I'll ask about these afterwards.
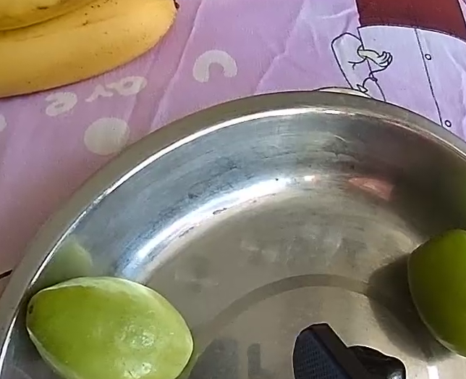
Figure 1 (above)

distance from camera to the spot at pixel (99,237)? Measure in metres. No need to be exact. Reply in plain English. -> Approximately 0.15 metres.
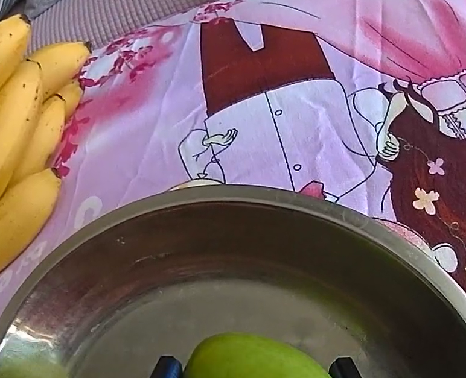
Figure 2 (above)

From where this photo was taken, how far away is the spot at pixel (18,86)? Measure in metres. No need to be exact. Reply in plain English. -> It's roughly 0.19 metres from the lens.
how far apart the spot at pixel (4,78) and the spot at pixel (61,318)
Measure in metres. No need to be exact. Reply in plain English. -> Roughly 0.14 metres.
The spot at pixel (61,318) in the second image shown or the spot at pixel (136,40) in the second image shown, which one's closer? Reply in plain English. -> The spot at pixel (61,318) in the second image shown.
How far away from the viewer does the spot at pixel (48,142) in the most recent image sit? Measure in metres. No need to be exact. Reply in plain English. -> 0.23 metres from the camera.
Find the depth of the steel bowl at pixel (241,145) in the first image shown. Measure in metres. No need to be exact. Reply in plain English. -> Approximately 0.17 metres.
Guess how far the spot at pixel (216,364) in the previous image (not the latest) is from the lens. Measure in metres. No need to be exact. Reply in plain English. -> About 0.16 metres.
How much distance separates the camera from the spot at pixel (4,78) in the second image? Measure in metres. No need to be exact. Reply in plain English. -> The spot at pixel (4,78) in the second image sits about 0.19 metres away.
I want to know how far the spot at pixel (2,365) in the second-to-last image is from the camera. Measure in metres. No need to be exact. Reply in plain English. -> It's 0.12 metres away.
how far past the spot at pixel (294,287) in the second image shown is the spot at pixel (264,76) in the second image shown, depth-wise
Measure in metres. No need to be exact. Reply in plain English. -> Close to 0.08 metres.
